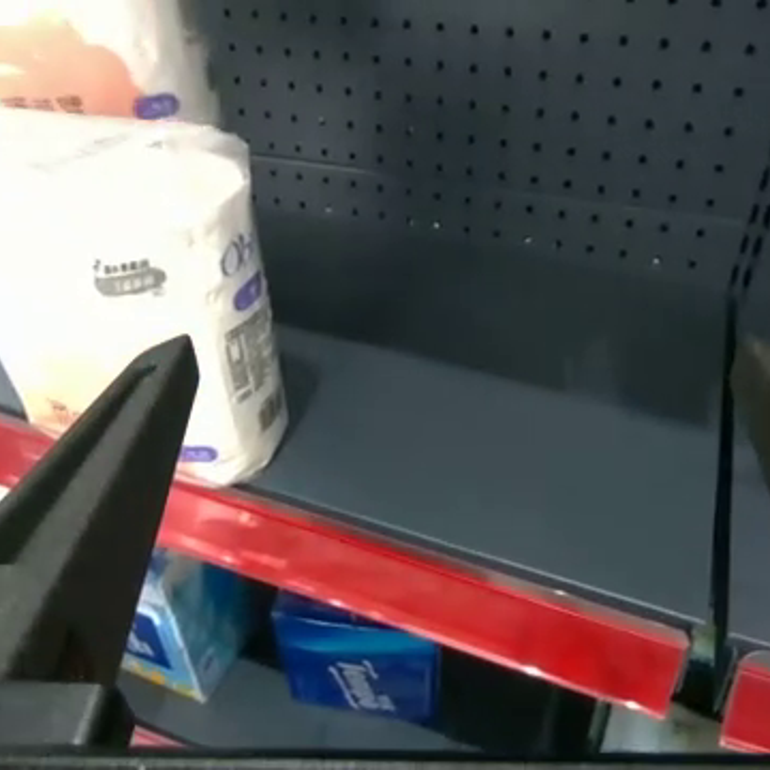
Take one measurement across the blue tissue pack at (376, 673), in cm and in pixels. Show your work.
Real size ≈ 14.1 cm
Edges: (276, 640), (437, 694)
Size in the image = √((437 − 276)² + (694 − 640)²) = 170 px
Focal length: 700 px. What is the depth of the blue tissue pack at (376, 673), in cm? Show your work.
Distance from the camera = focal length × real size / size in the image = 700 × 14.1 / 170 = 58.1 cm
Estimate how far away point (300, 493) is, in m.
0.354
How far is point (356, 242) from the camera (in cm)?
55.4
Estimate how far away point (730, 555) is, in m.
0.322
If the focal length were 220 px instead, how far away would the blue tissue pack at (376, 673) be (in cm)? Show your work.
Distance from the camera = focal length × real size / size in the image = 220 × 14.1 / 170 = 18.2 cm
